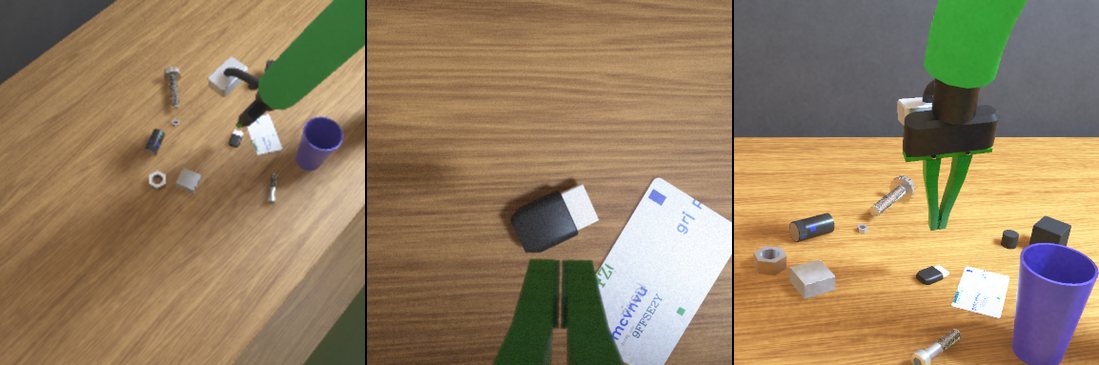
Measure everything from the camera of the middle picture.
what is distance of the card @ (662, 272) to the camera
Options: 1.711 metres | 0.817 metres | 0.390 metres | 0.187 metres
0.187 metres
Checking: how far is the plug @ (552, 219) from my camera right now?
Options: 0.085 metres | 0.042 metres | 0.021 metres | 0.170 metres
0.170 metres
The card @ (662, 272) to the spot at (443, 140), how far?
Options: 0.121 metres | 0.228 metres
0.121 metres
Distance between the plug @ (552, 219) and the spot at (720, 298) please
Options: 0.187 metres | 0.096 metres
0.096 metres
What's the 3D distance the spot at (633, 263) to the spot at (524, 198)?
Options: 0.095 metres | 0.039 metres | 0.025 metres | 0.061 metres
0.061 metres
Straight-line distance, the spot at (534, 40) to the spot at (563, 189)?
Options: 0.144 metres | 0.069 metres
0.069 metres
